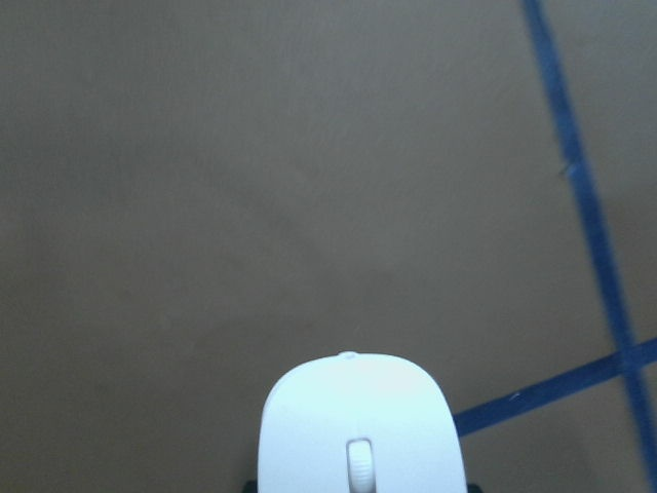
The depth at point column 33, row 141 is 18 centimeters.
As the crow flies, point column 141, row 303 to point column 550, row 113 is 18 centimeters.
The photo places point column 141, row 303 at a depth of 18 centimeters.
Point column 621, row 126 sits 20 centimeters from the camera.
Looking at point column 266, row 473 and point column 589, row 152, what sits nearer the lens is point column 266, row 473.
